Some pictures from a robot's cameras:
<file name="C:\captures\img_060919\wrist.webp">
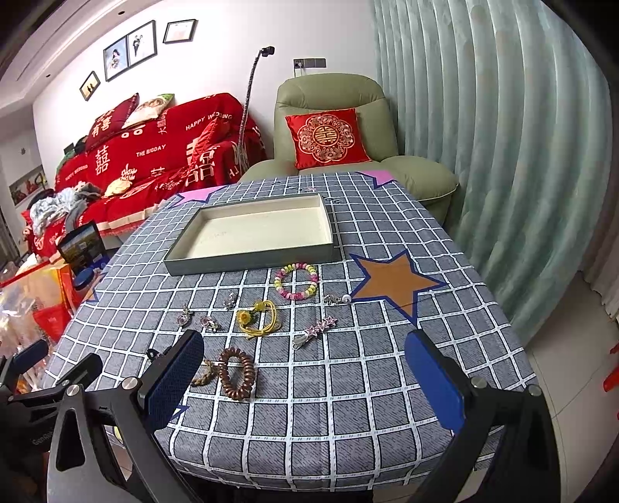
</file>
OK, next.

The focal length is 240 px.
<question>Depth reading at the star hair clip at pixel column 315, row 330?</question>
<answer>Around 273 millimeters.</answer>
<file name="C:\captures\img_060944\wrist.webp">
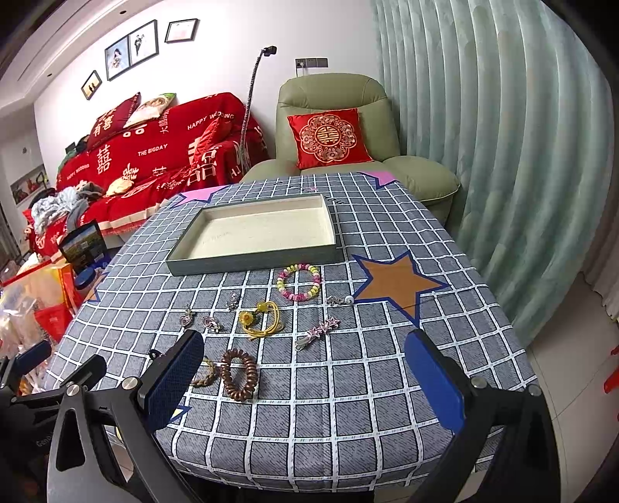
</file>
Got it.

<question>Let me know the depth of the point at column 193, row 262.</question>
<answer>Around 363 millimeters.</answer>
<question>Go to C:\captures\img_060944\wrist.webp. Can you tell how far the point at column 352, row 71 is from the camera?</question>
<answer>Around 1445 millimeters.</answer>
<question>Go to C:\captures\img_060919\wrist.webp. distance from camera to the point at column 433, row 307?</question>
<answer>Around 285 millimeters.</answer>
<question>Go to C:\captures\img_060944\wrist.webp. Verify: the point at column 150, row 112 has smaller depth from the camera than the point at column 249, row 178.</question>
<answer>No.</answer>
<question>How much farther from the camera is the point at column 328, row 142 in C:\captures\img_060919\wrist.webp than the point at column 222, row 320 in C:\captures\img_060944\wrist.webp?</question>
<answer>853 millimeters.</answer>
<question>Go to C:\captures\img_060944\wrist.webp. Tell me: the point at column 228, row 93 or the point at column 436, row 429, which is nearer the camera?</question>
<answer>The point at column 436, row 429.</answer>
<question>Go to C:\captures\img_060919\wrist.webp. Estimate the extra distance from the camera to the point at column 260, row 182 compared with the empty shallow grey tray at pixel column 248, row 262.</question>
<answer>Around 362 millimeters.</answer>
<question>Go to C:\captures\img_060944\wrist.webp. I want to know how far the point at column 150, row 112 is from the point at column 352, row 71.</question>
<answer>Around 1673 millimeters.</answer>
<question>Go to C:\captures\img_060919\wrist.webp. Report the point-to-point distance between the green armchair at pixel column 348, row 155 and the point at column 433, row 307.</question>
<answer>Around 1086 millimeters.</answer>
